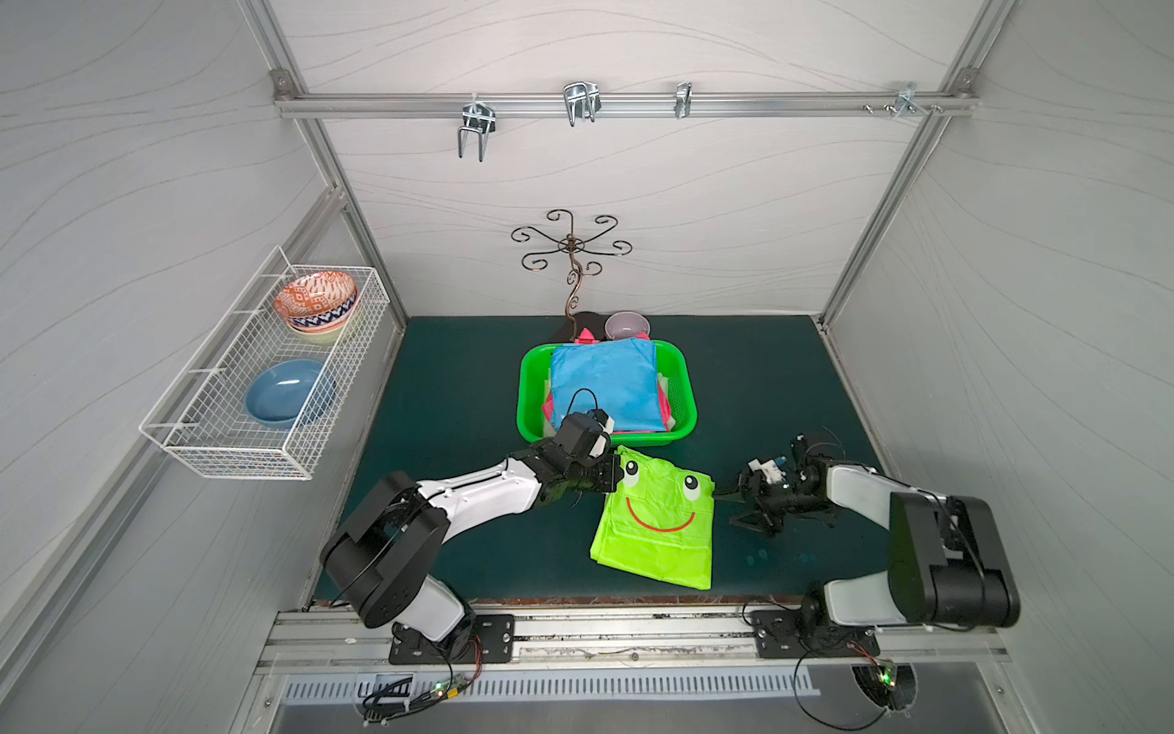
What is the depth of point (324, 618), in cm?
78.6
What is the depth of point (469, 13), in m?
0.736
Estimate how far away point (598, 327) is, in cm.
113.6
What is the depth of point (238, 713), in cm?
69.4
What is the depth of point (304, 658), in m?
0.738
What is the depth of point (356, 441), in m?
1.048
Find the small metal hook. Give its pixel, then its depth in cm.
(682, 106), 79.1 cm
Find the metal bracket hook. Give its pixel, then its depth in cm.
(905, 99), 77.8 cm
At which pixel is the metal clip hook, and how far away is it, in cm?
(578, 94), 77.3 cm
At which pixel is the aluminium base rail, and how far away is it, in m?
(545, 633), 0.767 m
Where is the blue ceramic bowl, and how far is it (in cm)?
(286, 393), 67.7 cm
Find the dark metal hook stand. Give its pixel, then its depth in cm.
(535, 260), 87.3 cm
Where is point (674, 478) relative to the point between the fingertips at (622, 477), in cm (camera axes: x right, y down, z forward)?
10.6, 1.1, 3.4
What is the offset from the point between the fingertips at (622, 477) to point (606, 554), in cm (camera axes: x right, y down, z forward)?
-3.2, 12.4, -6.0
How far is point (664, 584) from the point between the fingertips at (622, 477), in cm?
20.2
